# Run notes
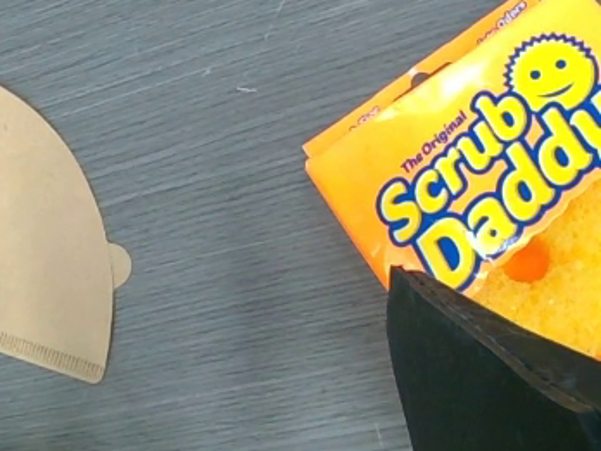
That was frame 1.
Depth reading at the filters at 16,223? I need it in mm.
318 mm
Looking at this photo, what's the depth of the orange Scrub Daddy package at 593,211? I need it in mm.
236 mm
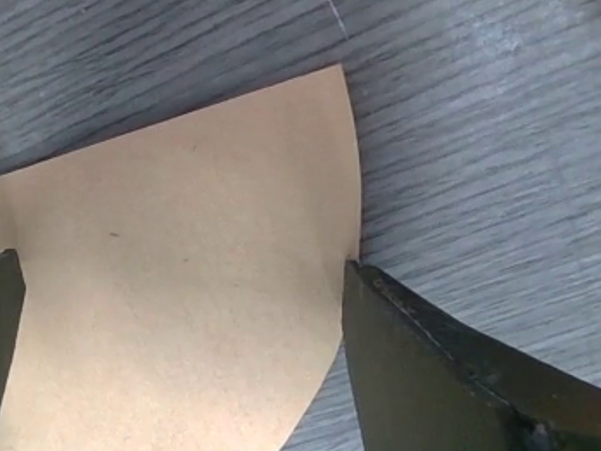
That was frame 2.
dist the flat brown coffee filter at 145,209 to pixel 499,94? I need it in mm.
70 mm
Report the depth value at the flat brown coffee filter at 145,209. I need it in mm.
147 mm
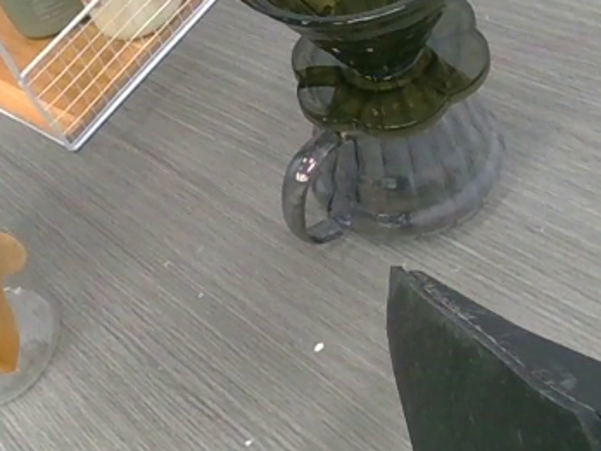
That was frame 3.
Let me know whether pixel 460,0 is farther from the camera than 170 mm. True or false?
true
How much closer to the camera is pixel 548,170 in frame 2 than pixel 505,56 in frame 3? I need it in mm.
344 mm
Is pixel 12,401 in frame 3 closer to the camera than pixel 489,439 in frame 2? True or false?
false
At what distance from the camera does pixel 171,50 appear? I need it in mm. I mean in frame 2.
132 mm
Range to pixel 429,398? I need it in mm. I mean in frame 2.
101 mm
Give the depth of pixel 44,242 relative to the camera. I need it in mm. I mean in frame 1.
314 mm
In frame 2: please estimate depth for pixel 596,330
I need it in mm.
163 mm
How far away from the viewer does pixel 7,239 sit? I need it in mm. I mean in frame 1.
318 mm
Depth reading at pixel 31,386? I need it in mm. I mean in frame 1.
306 mm
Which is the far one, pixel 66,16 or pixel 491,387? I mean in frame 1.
pixel 66,16
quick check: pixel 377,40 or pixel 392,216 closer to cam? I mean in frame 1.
pixel 392,216
